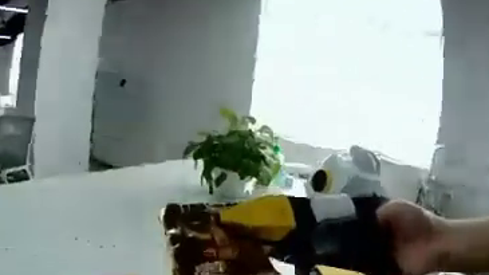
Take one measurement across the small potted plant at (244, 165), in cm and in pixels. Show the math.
Physical span ≈ 31.0 cm
Edges: (212, 133), (265, 186)
Span in pixels = √((265 - 212)² + (186 - 133)²) = 75 px
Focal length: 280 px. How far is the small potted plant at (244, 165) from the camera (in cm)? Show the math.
Distance = focal length · physical span / span in pixels = 280 · 31.0 / 75 = 115.7 cm
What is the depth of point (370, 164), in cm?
24.1
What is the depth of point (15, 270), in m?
0.454
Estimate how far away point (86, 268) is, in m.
0.540
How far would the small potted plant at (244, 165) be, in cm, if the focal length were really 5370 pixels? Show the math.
Distance = focal length · physical span / span in pixels = 5370 · 31.0 / 75 = 2219.6 cm
